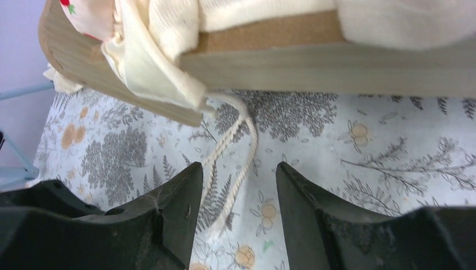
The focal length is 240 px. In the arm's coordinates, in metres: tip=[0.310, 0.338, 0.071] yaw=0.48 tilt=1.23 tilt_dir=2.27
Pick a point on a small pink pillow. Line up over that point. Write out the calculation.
Small pink pillow: pixel (90, 13)
Going straight down, the gripper lands at: (280, 179)
Error right in the picture: about -0.029 m
Error up in the picture: about 0.064 m
Picture right, in the arm's axes = (cos(yaw), sin(yaw)) = (cos(0.48), sin(0.48)) = (0.887, 0.462)
Picture up, in the arm's axes = (-sin(yaw), cos(yaw)) = (-0.462, 0.887)
Move = error right * picture right + error up * picture up = -0.029 * (0.887, 0.462) + 0.064 * (-0.462, 0.887) = (-0.055, 0.043) m
Goal = tip + move = (0.310, 0.338) + (-0.055, 0.043) = (0.255, 0.381) m
Length of the move = sqrt((-0.055)^2 + 0.043^2) = 0.070 m
Lined up before moving (within 0.02 m)? 0.070 >= 0.02, so no
